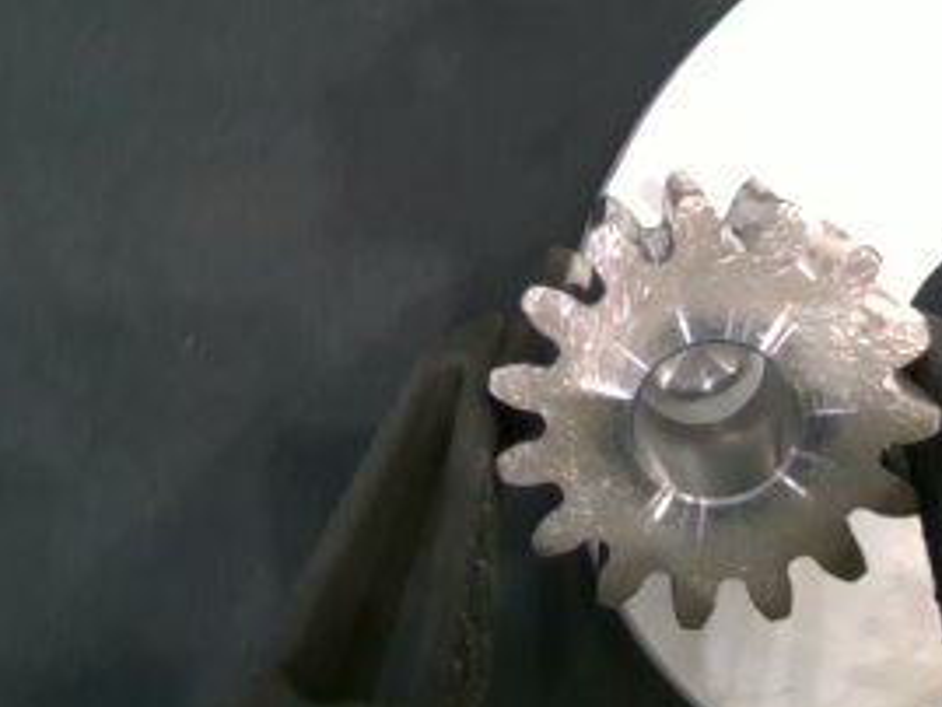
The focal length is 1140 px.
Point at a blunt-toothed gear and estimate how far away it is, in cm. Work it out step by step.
Location: (667, 477)
Opposite edges: (595, 556), (849, 243)
Apparent size = sqrt((849 - 595)**2 + (556 - 243)**2) = 403 px
Real size ~ 3.7 cm
Distance = focal length * real size / apparent size = 1140 * 3.7 / 403 = 10.5 cm
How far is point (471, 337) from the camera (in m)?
0.118
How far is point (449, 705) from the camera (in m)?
0.077
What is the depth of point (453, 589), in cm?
8.5
